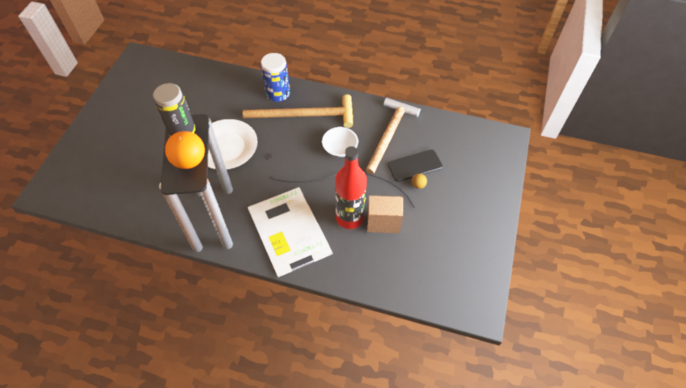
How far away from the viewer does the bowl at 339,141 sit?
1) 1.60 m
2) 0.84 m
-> 1) 1.60 m
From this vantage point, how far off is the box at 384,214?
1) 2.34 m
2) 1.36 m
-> 2) 1.36 m
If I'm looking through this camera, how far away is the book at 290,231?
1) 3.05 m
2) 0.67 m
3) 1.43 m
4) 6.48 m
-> 3) 1.43 m
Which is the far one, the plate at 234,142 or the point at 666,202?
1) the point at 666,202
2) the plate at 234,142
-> 1) the point at 666,202
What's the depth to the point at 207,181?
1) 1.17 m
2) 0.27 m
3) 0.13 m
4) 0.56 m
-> 1) 1.17 m
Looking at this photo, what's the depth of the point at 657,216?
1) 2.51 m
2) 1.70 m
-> 1) 2.51 m
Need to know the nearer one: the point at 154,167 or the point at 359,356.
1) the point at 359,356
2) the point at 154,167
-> 2) the point at 154,167
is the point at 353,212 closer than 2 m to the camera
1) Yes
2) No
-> 1) Yes
